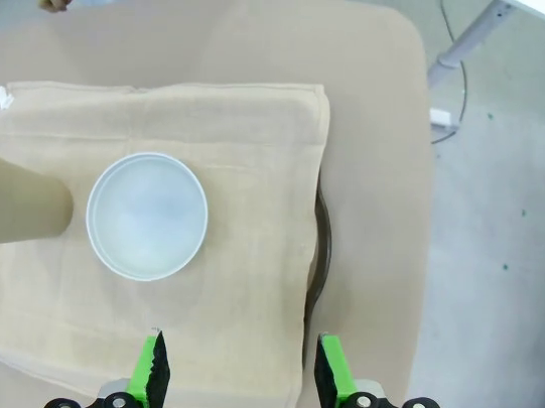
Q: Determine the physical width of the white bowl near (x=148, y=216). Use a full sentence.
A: From the image, the width of the white bowl near (x=148, y=216) is estimated at 12.1 cm.
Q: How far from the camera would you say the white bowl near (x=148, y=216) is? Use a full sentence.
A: The depth of the white bowl near (x=148, y=216) is 35.7 cm.
